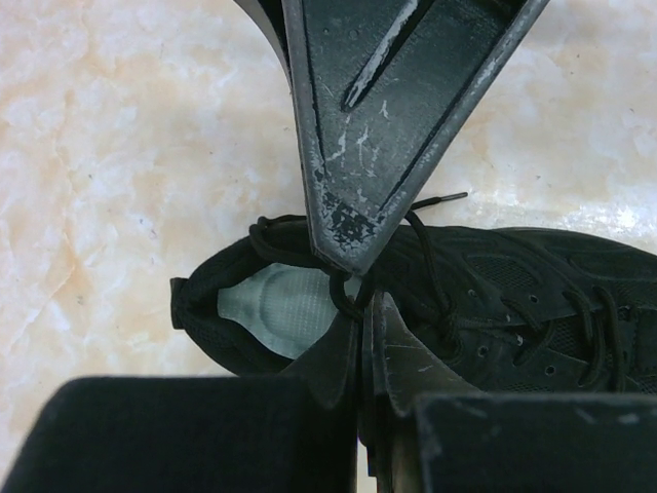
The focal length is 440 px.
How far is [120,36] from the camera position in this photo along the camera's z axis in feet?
1.143

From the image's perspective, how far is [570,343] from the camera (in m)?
0.170

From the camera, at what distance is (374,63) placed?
0.331 ft

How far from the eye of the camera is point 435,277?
0.167 m

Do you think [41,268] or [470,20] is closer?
[470,20]

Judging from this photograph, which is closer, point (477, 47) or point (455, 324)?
point (477, 47)

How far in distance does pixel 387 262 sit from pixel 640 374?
4.55 inches

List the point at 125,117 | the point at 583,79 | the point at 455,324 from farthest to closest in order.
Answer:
the point at 125,117 > the point at 583,79 > the point at 455,324

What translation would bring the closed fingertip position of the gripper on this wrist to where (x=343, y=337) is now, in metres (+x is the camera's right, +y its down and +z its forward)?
(-0.010, 0.001, -0.047)

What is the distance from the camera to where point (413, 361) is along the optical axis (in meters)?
0.088

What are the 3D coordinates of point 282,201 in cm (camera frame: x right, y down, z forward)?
(-2.9, -2.9, 29.5)

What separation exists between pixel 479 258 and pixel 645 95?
178 millimetres

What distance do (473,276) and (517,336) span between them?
0.028 meters

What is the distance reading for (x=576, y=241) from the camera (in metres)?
0.207

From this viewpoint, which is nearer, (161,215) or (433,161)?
(433,161)

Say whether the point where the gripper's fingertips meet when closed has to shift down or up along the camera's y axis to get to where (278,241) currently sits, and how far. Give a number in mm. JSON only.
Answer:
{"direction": "up", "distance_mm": 21}

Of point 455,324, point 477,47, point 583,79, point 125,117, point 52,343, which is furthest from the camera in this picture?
point 125,117

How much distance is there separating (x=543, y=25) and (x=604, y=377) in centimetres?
22.9

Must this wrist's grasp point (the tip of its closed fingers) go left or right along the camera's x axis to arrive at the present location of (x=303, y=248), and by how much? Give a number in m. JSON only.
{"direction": "left", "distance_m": 0.024}

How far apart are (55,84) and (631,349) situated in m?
0.412

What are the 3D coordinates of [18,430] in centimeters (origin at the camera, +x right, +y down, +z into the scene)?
(-19.9, 12.0, 30.4)

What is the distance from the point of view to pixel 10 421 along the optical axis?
30.7 centimetres

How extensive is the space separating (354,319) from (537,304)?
0.097 meters

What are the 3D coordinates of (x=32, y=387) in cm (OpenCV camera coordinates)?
(-19.4, 9.3, 30.8)

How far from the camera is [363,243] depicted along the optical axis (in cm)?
9.8

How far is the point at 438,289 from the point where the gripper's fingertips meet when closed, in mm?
32

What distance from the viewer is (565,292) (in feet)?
0.580
